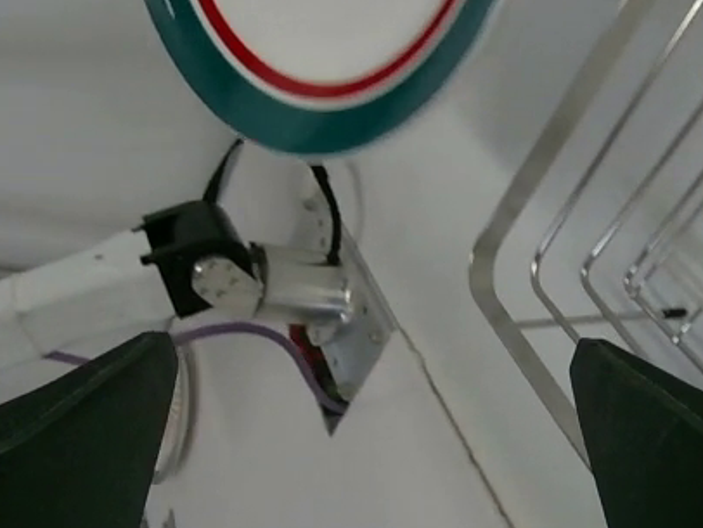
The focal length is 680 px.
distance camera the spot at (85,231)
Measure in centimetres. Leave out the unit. 91
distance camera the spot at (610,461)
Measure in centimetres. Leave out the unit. 12
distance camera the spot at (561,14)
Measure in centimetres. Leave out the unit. 42
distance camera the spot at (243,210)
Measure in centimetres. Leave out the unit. 82
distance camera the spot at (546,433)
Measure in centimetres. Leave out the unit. 39
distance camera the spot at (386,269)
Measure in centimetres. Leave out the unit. 55
